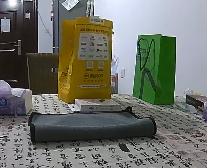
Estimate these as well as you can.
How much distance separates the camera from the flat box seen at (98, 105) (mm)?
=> Approximately 742 millimeters
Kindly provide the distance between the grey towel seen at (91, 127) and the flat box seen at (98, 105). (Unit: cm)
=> Approximately 23.4 centimeters
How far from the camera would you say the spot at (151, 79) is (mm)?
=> Approximately 933 millimeters
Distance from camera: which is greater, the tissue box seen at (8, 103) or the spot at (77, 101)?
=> The spot at (77, 101)
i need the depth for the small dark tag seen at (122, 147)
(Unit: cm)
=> Approximately 48.2 centimeters
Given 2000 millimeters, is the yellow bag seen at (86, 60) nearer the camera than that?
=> Yes
